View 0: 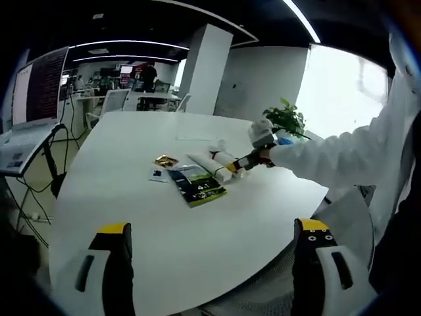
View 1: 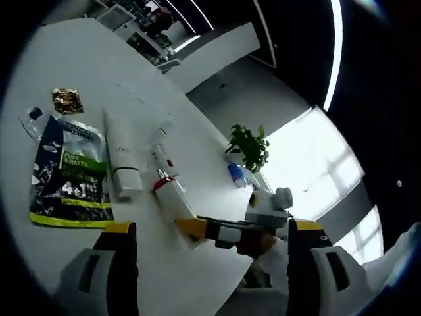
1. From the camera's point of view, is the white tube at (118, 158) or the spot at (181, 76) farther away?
The spot at (181, 76)
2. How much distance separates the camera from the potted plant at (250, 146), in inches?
38 in
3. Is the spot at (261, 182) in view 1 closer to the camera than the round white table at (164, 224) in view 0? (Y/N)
N
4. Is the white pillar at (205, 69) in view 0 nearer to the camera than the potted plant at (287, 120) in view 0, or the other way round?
The potted plant
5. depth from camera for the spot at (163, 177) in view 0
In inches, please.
14 in
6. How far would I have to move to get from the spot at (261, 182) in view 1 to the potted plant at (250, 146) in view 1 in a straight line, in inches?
60 in
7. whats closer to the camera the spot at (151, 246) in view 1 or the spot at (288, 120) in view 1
The spot at (151, 246) in view 1
